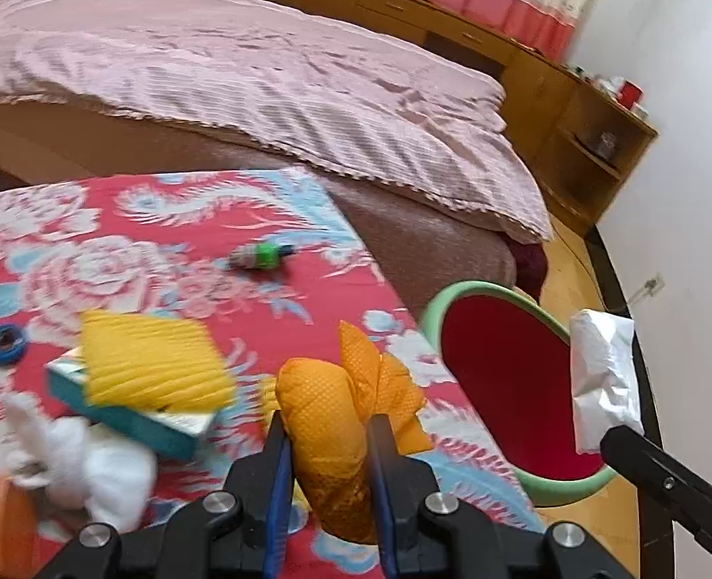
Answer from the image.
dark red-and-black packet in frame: No
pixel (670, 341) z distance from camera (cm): 118.5
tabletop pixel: (180, 276)
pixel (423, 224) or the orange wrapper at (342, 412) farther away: pixel (423, 224)
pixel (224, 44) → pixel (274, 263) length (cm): 106.8
